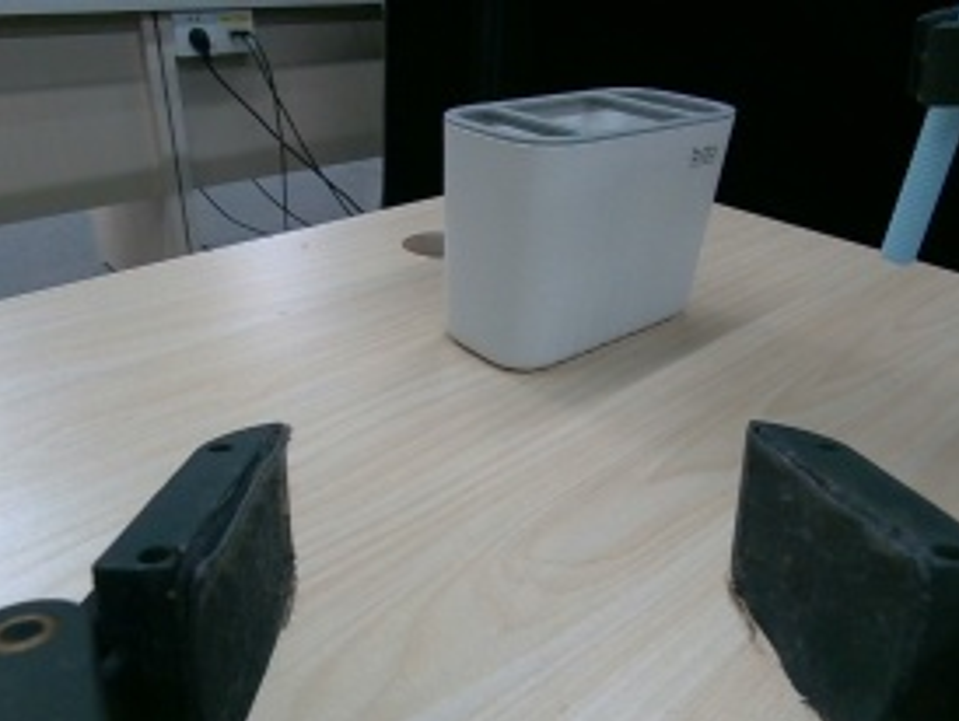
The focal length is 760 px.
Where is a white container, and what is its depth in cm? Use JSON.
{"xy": [582, 169], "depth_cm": 32.0}
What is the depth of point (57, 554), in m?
0.258
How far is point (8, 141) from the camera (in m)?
1.333
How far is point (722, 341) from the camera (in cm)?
41.0
